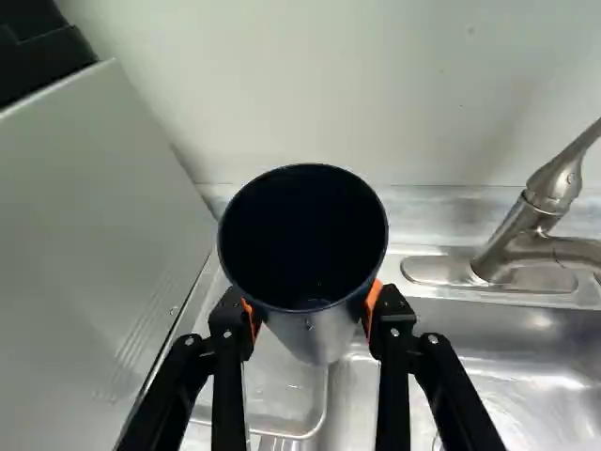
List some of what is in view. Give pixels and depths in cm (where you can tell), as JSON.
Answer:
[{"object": "metal tray", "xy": [286, 390], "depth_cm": 28.3}, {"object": "cup", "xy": [310, 325]}]

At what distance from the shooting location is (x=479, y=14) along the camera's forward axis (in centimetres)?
21.7

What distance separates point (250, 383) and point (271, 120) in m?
0.373

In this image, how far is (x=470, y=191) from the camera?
36.4 centimetres

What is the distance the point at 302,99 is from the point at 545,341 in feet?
1.789

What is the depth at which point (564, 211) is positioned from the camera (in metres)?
0.235

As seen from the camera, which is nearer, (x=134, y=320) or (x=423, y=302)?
(x=134, y=320)

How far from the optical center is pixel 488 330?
1.218ft

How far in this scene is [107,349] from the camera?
0.242m

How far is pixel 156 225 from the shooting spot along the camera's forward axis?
301 millimetres

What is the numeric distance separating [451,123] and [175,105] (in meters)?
0.407

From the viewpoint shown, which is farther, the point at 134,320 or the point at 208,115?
the point at 208,115

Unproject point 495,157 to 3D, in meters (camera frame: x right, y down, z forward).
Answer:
(0.275, -0.112, 0.325)

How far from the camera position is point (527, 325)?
34.4cm

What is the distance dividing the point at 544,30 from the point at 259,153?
0.378m

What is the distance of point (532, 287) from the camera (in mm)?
330

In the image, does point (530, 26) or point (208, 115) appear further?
point (208, 115)

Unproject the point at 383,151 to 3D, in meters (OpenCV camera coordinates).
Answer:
(0.116, -0.127, 0.347)
